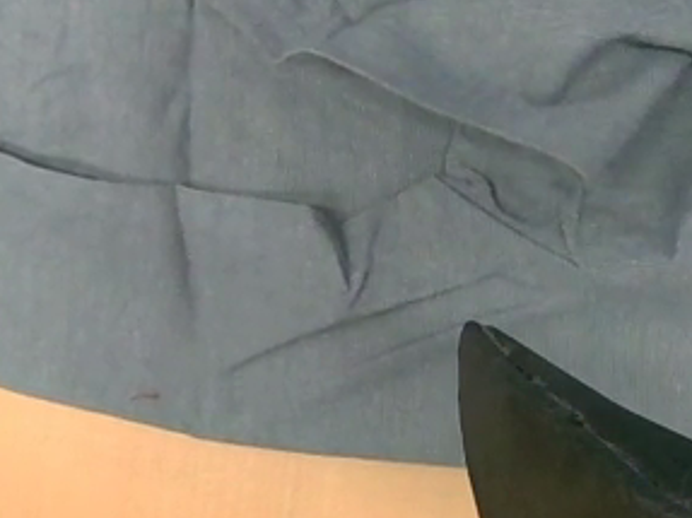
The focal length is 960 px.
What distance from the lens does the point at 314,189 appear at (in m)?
0.263

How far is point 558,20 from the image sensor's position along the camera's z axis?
0.237 m

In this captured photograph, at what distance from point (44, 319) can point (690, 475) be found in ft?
0.800

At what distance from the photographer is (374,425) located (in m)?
0.273

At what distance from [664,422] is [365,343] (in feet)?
0.260

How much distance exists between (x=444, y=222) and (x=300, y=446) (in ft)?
0.263

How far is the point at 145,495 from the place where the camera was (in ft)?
0.987

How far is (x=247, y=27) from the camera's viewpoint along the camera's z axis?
0.854 ft

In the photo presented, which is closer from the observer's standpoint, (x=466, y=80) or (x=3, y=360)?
(x=466, y=80)

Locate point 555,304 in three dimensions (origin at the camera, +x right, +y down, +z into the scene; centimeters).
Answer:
(5.3, 1.2, 25.4)

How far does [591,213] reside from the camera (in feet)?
0.811

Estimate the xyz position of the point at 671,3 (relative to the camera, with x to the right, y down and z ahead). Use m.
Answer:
(0.076, -0.060, 0.230)

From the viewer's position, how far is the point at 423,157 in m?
0.253

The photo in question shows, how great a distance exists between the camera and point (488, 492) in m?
0.136

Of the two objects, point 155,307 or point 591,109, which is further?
point 155,307

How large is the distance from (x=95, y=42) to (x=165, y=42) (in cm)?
2.4

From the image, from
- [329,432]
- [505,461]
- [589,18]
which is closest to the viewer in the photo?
[505,461]

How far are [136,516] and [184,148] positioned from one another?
0.120 m

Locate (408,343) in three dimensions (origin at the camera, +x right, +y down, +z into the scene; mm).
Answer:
(16, 23, 265)

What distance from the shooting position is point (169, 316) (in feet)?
0.936

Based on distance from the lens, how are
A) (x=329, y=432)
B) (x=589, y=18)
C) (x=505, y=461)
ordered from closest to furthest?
(x=505, y=461)
(x=589, y=18)
(x=329, y=432)

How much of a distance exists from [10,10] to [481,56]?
0.481ft

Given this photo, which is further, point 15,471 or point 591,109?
point 15,471
